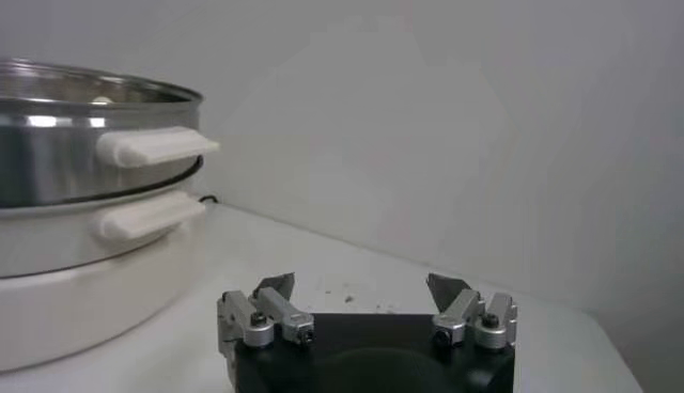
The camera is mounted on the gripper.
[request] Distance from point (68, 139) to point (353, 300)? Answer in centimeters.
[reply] around 34.3 centimeters
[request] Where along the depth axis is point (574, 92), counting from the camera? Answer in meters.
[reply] around 0.448 meters
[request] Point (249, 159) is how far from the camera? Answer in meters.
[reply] around 0.625 meters
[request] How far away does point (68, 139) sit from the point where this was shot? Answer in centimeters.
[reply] around 24.1 centimeters
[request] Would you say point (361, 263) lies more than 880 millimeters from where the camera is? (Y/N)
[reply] N
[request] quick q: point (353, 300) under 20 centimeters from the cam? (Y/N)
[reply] N
